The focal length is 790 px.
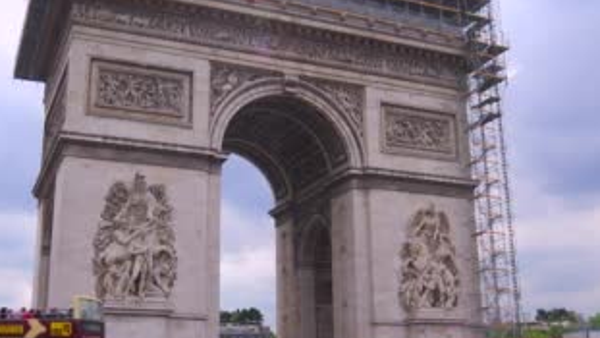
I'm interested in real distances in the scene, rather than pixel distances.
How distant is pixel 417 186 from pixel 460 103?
480cm

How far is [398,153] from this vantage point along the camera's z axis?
33016 mm

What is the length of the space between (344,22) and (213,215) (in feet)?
32.9

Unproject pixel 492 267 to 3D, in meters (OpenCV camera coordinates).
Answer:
(8.16, 4.17, 33.83)

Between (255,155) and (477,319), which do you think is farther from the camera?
(255,155)

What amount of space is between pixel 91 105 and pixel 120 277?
6163 mm

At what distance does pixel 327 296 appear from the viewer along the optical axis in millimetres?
36934

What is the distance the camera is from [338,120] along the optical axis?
106 feet

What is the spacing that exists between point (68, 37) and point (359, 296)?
1458cm

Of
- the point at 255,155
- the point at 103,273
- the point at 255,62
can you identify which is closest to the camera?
the point at 103,273

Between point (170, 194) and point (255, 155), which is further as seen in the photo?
point (255, 155)

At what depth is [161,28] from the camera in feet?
97.6

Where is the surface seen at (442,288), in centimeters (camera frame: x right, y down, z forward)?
(565, 474, 3156)

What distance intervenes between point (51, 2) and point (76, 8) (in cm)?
209

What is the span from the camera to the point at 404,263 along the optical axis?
3133 centimetres

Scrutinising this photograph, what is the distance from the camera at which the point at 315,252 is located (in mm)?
36998

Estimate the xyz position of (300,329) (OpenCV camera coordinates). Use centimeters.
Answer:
(0, 729, 3598)

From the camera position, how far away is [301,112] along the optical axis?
3310 cm

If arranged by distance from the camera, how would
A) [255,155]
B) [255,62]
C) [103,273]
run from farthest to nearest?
[255,155]
[255,62]
[103,273]

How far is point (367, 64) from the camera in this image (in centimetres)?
3347

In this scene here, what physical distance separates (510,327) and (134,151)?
17899mm

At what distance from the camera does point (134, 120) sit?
28.3 metres

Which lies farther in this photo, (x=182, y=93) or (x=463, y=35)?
(x=463, y=35)
